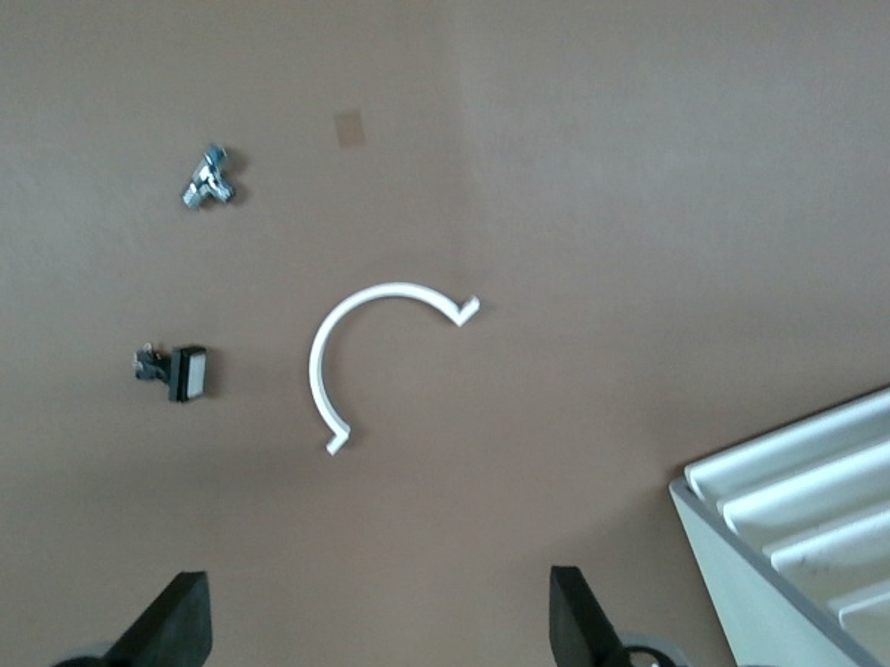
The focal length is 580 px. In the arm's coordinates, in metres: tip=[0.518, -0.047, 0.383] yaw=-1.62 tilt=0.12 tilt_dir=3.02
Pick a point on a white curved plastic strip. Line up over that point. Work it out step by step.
White curved plastic strip: pixel (459, 315)
Going straight down, the gripper lands at: (411, 342)
Error right in the picture ~ 0.044 m
Error up in the picture ~ 0.027 m
Picture right, in the arm's axes = (cos(yaw), sin(yaw)) = (cos(-1.62), sin(-1.62)) = (-0.049, -0.999)
Picture up, in the arm's axes = (-sin(yaw), cos(yaw)) = (0.999, -0.049)
Move = error right * picture right + error up * picture up = 0.044 * (-0.049, -0.999) + 0.027 * (0.999, -0.049) = (0.025, -0.045) m
Goal = tip + move = (0.518, -0.047) + (0.025, -0.045) = (0.543, -0.092) m
Distance to move = sqrt(0.025**2 + (-0.045)**2) = 0.051 m
Lined up before the move (within 0.02 m)? 0.051 >= 0.02, so no
